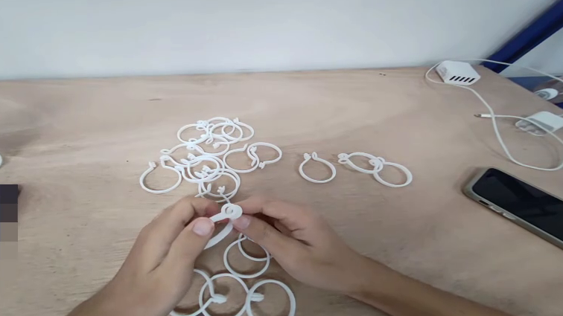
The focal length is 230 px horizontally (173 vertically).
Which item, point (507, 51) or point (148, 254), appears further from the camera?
point (507, 51)

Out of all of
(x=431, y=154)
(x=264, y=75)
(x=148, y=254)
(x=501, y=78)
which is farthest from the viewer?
(x=501, y=78)

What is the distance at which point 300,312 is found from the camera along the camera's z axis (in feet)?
0.666

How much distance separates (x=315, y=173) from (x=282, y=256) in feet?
0.510

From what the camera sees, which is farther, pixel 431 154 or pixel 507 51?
pixel 507 51

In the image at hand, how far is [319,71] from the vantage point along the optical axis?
19.42 inches

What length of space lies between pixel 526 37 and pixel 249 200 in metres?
0.744

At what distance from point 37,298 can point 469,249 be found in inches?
16.30

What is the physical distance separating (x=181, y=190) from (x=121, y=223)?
75mm

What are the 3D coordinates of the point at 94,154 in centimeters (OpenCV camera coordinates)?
(-24.7, -0.6, 26.6)

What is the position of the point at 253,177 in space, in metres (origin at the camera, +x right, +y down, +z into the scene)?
(-0.037, 0.031, 0.287)

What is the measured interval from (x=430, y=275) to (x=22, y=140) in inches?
20.78

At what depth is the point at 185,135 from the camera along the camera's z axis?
309mm

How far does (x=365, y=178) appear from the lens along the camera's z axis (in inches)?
12.57

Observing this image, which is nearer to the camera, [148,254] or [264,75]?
[148,254]

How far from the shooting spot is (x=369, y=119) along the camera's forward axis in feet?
1.337

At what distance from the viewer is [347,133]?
1.229 ft

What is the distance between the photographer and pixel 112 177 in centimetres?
25.1

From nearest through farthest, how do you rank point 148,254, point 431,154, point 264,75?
1. point 148,254
2. point 431,154
3. point 264,75

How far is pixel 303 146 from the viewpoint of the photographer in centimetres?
33.5

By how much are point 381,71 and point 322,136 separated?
302 mm

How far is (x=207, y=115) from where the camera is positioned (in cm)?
34.8

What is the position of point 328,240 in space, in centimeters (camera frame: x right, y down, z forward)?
(3.3, 8.2, 18.5)
